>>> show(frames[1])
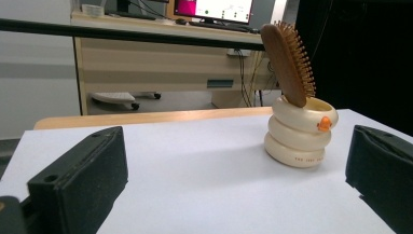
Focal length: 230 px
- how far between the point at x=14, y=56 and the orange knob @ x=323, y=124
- Approximately 140.0 cm.
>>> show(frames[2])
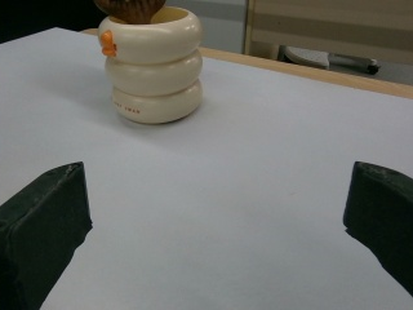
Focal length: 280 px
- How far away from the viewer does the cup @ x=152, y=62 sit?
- Approximately 25.3 cm.
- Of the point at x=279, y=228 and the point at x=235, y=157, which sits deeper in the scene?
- The point at x=235, y=157.
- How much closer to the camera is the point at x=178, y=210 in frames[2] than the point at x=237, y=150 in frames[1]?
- 19.7 cm.
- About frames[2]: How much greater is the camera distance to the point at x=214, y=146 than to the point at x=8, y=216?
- Approximately 21.2 cm.
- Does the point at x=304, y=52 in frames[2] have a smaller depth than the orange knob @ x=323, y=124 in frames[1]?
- Nope.
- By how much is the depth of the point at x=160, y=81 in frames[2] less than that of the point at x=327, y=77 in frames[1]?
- 128.7 cm.
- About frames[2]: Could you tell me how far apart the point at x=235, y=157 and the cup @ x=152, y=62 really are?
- Approximately 11.4 cm.
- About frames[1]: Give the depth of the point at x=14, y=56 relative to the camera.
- Approximately 114.7 cm.
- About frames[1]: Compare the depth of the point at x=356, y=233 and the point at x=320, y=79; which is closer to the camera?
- The point at x=356, y=233.
